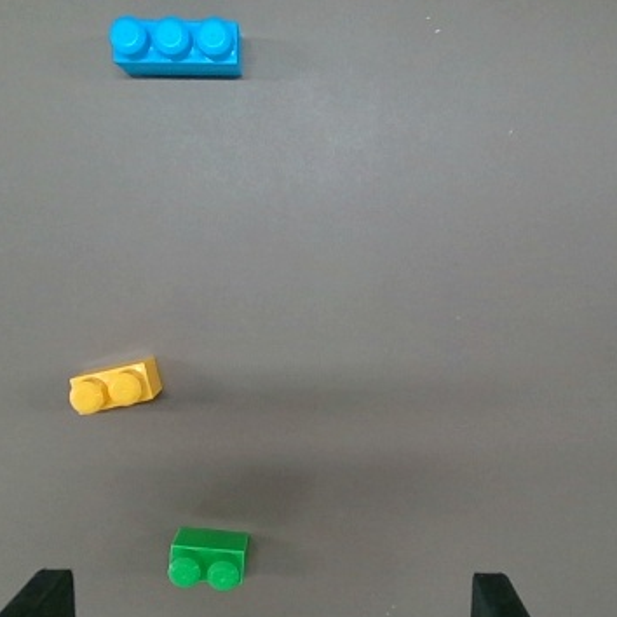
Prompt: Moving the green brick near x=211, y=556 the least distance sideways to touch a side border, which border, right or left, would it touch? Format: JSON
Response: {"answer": "left"}

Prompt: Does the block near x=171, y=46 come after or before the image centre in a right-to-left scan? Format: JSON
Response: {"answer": "after"}

